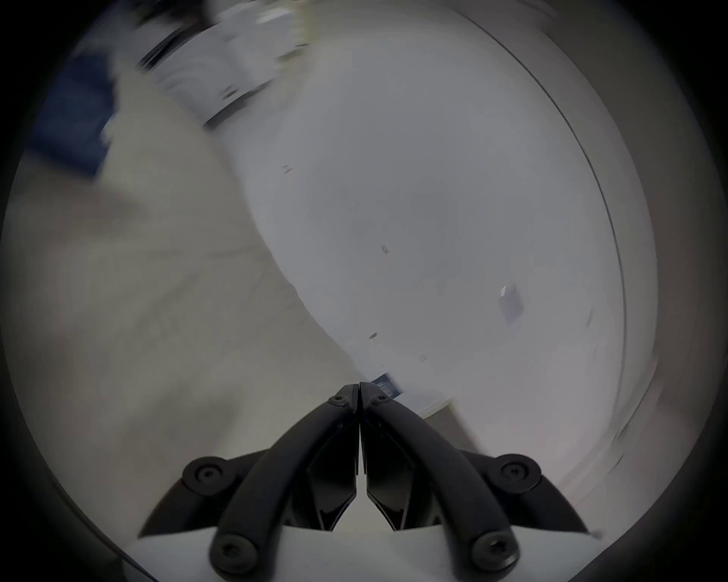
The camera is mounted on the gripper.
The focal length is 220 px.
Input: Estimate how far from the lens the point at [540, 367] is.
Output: It's 1.220m away.
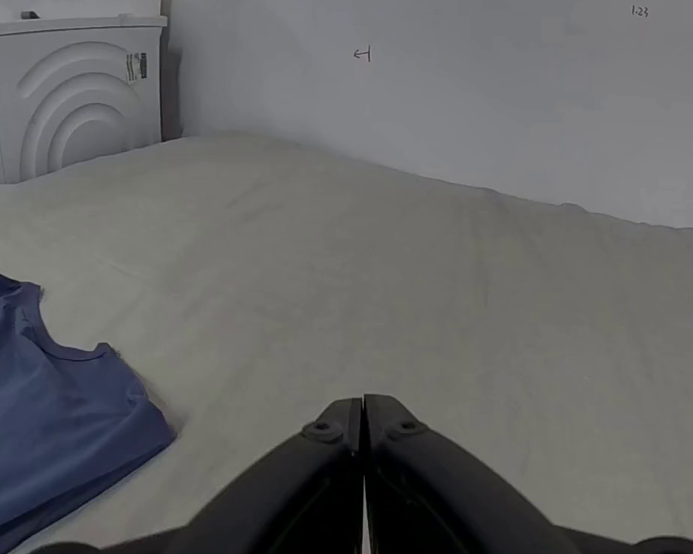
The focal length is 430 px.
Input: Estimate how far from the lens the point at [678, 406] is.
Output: It's 0.322m away.
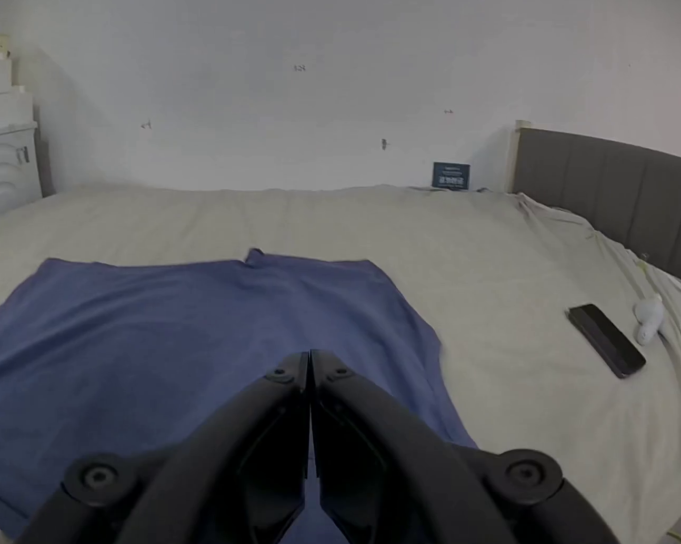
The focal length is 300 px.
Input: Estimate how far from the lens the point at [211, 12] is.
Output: It's 0.766m away.
